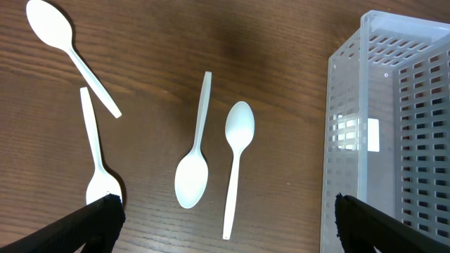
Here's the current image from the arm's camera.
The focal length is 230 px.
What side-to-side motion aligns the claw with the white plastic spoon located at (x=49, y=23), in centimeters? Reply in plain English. Compared with the fingertips, the white plastic spoon located at (x=49, y=23) sits off to the side by 21.7 centimetres to the left.
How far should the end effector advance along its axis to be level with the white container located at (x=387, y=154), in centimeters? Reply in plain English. The gripper's remaining advance to be level with the white container located at (x=387, y=154) is 19.3 centimetres.
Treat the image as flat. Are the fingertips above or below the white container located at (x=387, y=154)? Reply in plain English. The fingertips appear below the white container located at (x=387, y=154) in the image.
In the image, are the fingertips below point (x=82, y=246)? No.
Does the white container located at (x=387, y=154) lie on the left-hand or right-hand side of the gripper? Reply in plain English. With the gripper as reference, the white container located at (x=387, y=154) sits to the right.
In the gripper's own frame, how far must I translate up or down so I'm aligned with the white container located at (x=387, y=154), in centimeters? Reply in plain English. The up/down offset of the white container located at (x=387, y=154) from the tool axis, in gripper coordinates, is 9.9 centimetres down.
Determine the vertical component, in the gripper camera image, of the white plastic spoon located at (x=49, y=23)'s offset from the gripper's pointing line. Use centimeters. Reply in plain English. The TCP, moving up or down in the tool frame to center on the white plastic spoon located at (x=49, y=23), needs to go 6.5 centimetres up.
